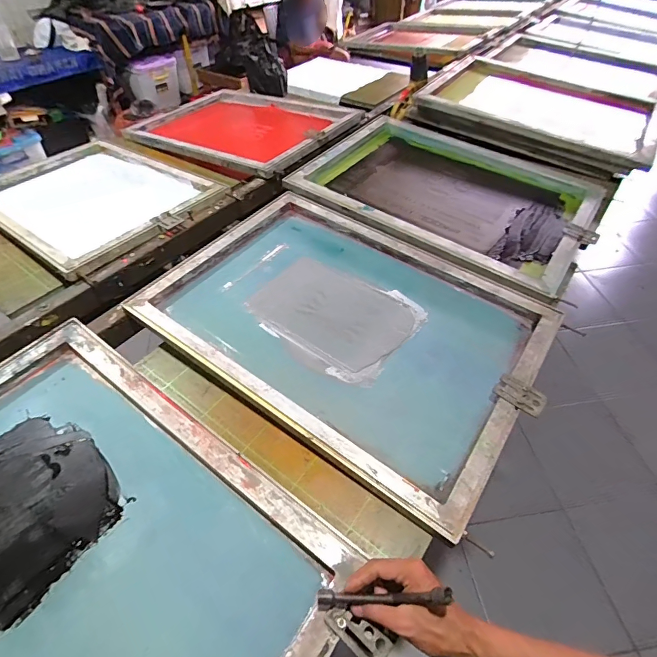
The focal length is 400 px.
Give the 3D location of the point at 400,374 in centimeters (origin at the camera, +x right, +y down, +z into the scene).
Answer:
(13.0, 8.4, 72.5)

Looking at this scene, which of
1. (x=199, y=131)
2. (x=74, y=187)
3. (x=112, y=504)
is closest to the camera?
(x=112, y=504)

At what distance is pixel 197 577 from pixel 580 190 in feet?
4.518

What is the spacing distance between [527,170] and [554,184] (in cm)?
9.4

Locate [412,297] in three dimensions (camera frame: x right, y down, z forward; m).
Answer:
(0.183, -0.067, 0.882)

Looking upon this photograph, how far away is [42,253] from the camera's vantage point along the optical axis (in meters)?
0.948

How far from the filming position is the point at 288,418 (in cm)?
65.3

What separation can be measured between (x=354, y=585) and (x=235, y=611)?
0.158 m

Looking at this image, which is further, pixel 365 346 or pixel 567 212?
pixel 567 212

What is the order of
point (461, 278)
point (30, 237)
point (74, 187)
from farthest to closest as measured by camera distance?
point (74, 187), point (30, 237), point (461, 278)

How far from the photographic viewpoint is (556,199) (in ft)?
3.964

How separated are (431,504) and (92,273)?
2.845ft

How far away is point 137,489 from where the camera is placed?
1.955 ft

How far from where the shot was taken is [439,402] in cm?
70.0

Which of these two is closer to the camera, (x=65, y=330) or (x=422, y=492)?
(x=422, y=492)

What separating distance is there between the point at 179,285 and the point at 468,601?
1.418m

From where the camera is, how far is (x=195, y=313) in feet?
2.752

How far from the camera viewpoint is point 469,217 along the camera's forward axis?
1.129 m

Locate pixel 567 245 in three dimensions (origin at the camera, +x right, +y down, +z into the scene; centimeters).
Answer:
(61.0, -21.2, 102.7)

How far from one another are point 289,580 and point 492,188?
1.186 meters

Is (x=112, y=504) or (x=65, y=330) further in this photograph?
(x=65, y=330)

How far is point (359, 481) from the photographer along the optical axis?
60.5 centimetres

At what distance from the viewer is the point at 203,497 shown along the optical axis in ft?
1.919
